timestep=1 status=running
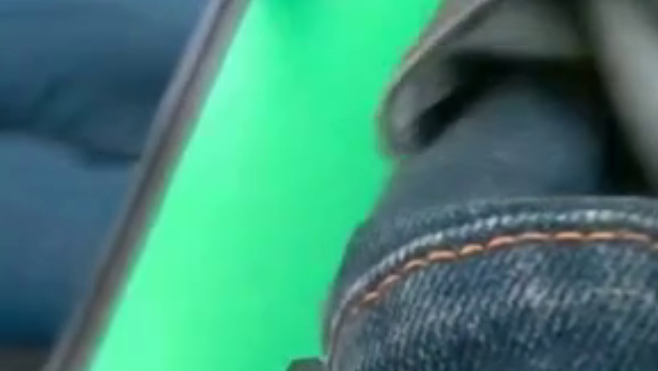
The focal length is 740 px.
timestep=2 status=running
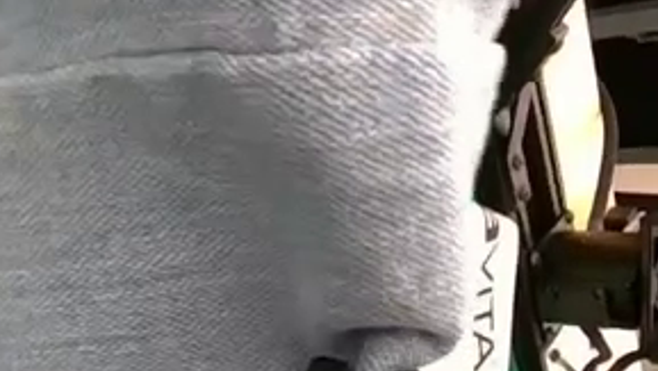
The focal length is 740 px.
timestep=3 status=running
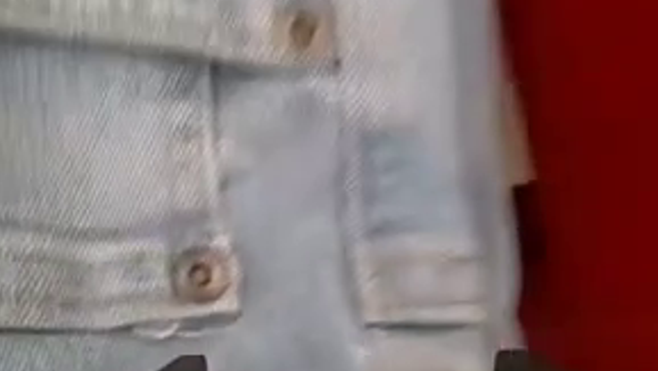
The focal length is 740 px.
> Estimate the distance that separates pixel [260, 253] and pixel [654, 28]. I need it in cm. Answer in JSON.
{"result_cm": 11}
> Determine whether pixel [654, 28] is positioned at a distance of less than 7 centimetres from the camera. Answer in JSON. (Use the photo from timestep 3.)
{"result": false}
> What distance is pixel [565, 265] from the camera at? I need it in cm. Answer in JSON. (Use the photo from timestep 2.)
{"result_cm": 46}
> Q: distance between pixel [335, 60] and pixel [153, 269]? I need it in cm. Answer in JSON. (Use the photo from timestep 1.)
{"result_cm": 12}
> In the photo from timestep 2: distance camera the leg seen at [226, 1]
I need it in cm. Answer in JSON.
{"result_cm": 11}
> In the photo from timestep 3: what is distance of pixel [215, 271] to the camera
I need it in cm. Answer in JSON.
{"result_cm": 12}
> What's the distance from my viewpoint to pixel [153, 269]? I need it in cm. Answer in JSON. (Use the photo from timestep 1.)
{"result_cm": 32}
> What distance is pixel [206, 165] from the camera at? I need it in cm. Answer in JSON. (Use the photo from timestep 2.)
{"result_cm": 11}
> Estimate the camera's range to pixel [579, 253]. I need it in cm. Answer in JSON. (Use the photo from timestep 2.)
{"result_cm": 46}
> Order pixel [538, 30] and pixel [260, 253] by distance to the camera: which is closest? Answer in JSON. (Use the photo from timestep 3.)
{"result": "pixel [260, 253]"}
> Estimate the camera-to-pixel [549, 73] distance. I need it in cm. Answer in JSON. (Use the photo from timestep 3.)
{"result_cm": 20}
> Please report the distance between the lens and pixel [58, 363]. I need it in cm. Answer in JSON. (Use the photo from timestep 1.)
{"result_cm": 31}
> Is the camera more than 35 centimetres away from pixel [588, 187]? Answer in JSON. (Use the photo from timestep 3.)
{"result": false}
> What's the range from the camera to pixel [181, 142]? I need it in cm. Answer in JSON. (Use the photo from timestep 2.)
{"result_cm": 11}
